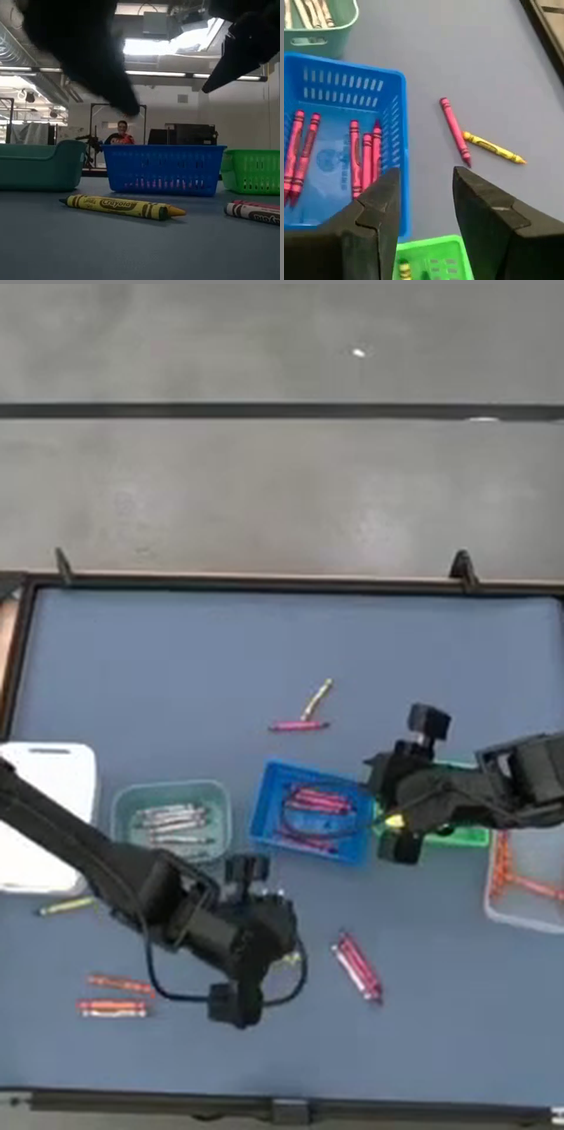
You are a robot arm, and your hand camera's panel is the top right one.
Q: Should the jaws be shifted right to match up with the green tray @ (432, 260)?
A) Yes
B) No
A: A) Yes
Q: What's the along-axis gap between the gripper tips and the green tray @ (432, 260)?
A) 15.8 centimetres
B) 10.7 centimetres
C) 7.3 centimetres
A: C) 7.3 centimetres
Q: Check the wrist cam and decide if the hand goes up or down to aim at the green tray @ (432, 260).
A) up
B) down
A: B) down
